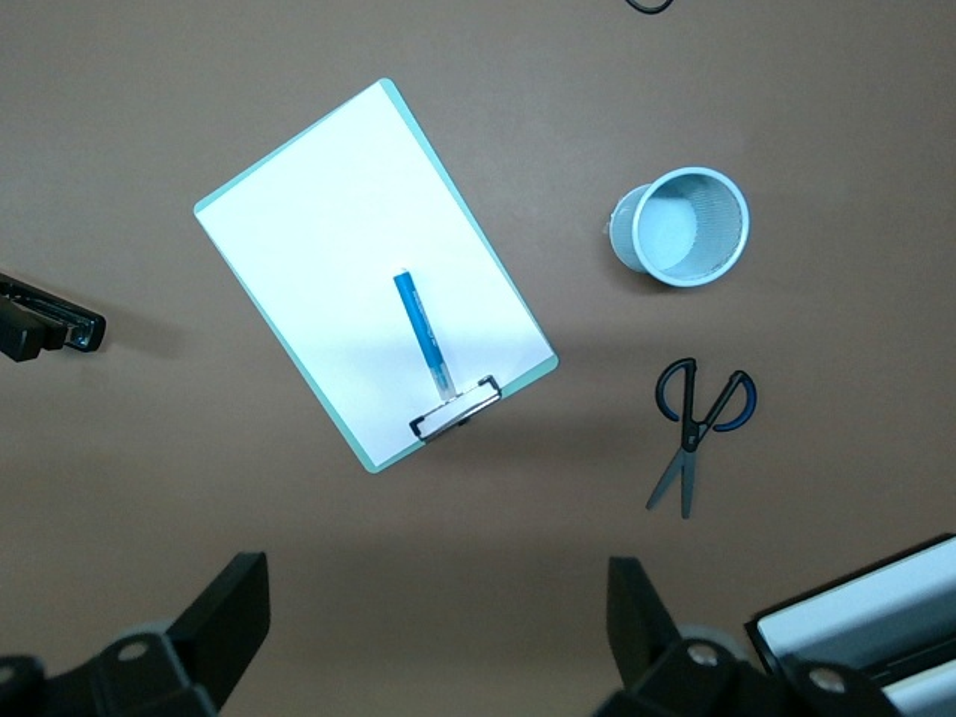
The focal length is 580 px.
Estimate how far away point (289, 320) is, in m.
0.56
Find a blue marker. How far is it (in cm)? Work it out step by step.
Location: (407, 287)
Endpoints: (400, 273), (450, 399)
Size in the image = sqrt((450 - 400)^2 + (399 - 273)^2) = 136 px
True size: about 13.0 cm
Depth = focal length * true size / size in the image = 580 * 13.0 / 136 = 55.4 cm
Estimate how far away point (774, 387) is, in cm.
56.2
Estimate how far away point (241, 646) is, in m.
0.13
